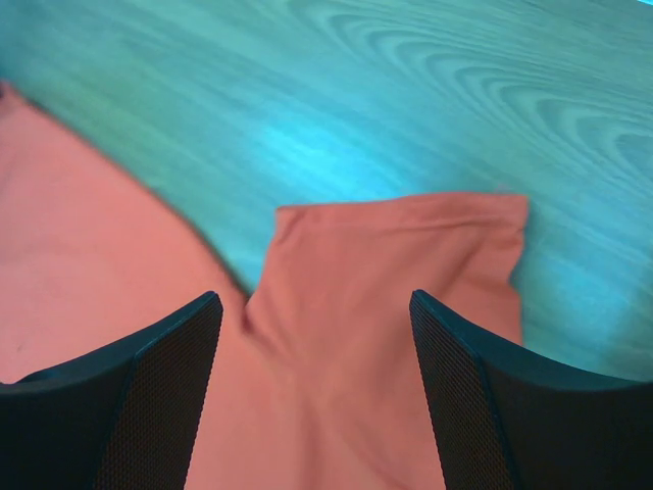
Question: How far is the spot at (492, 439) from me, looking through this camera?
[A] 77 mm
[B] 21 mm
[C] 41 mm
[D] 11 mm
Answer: [A] 77 mm

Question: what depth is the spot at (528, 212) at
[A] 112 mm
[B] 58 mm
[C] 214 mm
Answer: [C] 214 mm

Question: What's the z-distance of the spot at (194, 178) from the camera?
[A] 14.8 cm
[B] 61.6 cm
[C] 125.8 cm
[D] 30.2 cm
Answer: [D] 30.2 cm

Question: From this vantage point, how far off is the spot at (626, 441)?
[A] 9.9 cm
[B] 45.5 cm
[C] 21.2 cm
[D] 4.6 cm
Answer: [D] 4.6 cm

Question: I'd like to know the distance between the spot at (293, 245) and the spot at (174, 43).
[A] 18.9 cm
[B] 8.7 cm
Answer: [A] 18.9 cm

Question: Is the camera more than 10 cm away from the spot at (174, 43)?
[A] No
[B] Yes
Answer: [B] Yes

